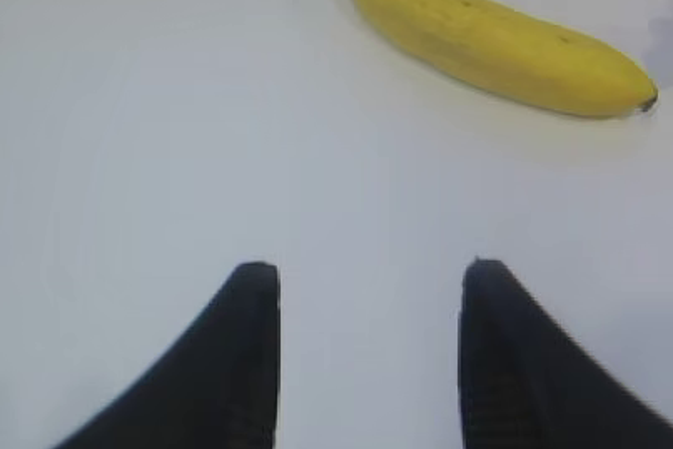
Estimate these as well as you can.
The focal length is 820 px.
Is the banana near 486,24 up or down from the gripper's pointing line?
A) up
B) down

B)

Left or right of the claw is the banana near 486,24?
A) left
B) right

B)

